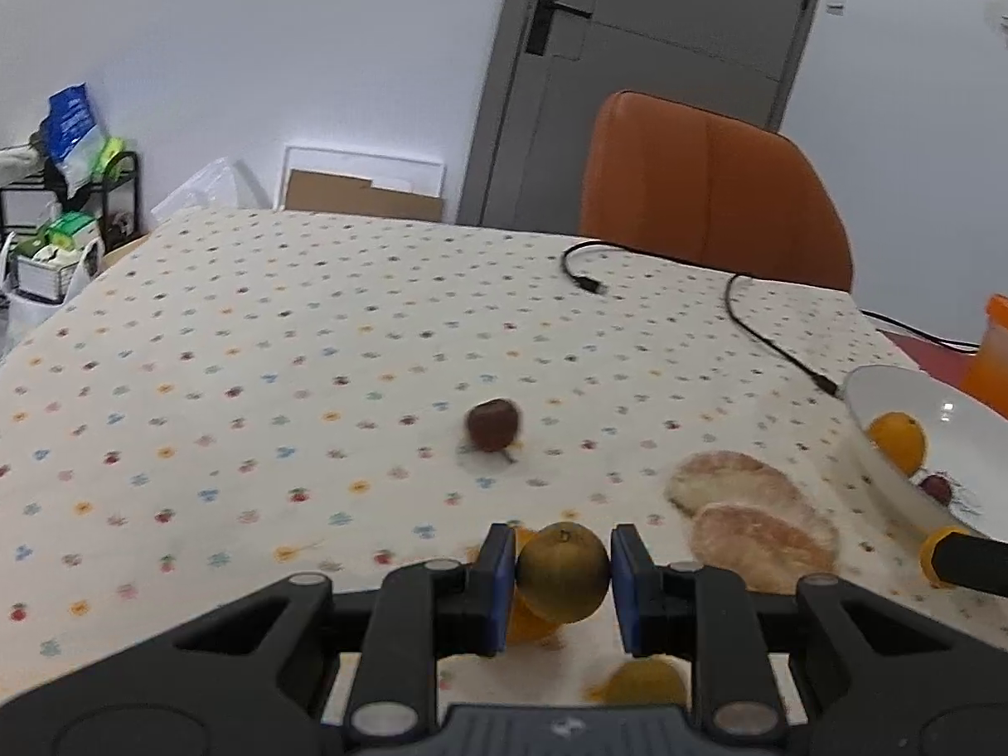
[request] Is the dark brown fruit at <491, 424> more than 0.05 m wide, edge to edge? (Y/N)
[reply] N
[request] Length of the straight line joining the brownish-green round fruit at <565, 563> and the small yellow fruit at <893, 432> (m)? Roughly is fine.
[reply] 0.27 m
